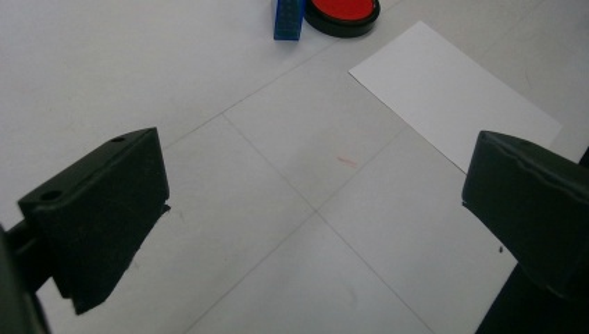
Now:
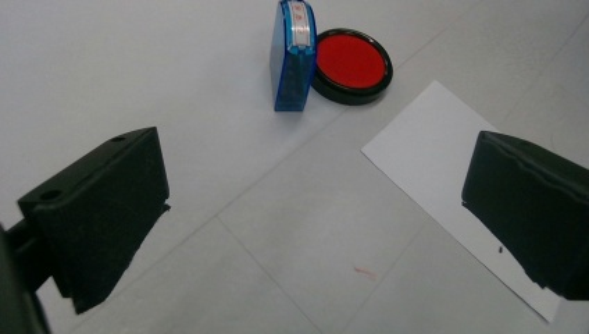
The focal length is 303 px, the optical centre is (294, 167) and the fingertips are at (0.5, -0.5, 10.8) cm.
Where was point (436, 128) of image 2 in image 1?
[419, 58]
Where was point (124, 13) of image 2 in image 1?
out of view
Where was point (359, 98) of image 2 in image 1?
[348, 30]
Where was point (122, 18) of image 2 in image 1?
out of view
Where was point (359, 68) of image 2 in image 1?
[349, 3]
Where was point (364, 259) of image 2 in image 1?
[346, 151]
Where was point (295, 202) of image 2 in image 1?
[289, 107]
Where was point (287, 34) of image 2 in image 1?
out of view
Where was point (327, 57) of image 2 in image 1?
out of view
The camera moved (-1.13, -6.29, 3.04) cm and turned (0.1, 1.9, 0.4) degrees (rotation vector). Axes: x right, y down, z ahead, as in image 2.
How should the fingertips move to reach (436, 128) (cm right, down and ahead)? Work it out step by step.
Same point in image 1: (419, 58)
Lens distortion: small
Without the rotation = (419, 58) rotated by (-0.1, -1.9, -0.4) degrees = (407, 59)
Parallax in y = 59 - 128 = -69 px
Pixels from centre = 59 - 167 = -108 px
Depth = (focal length × move down - pixels from centre × move ahead) / parallax = (303 × (-6.29) - (-108) × 3.04) / (-69) = (-1905.87 - (-328.32)) / (-69) = -1577.55 / (-69) = 22.9 cm
Right of the camera = (x - centre x) × depth / focal length = (436 - 294) × 22.9 / 303 = 10.7 cm
Down from the camera = (y - centre y) × depth / focal length = (128 - 167) × 22.9 / 303 = -2.9 cm
Offset = (right, down, depth) - fingertips = (10.7, -2.9, 22.9) - (0.5, -0.5, 10.8) = (10.2, -2.4, 12.1) cm
If I closed now, would that point be between the fingertips? no
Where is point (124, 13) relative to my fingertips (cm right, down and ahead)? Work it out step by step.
Same point in image 1: out of view, so can't triangulate
Depth ≈ 23.1 cm
Right of the camera ≈ -13.2 cm
Down from the camera ≈ -11.9 cm
Offset = (right, down, depth) - fingertips = (-13.2, -11.9, 23.1) - (0.5, -0.5, 10.8) = (-13.7, -11.4, 12.3) cm
If I closed now, would that point be between the fingertips? no
